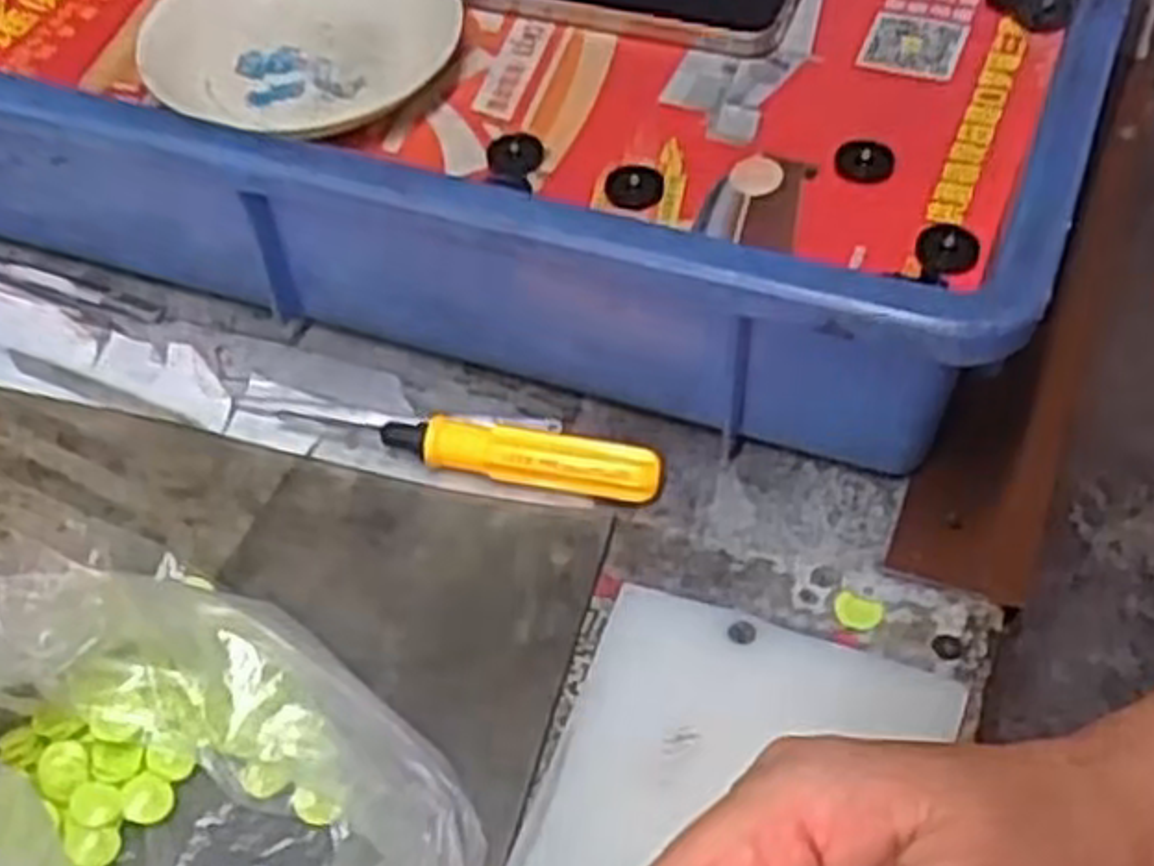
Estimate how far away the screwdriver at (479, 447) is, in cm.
38.7
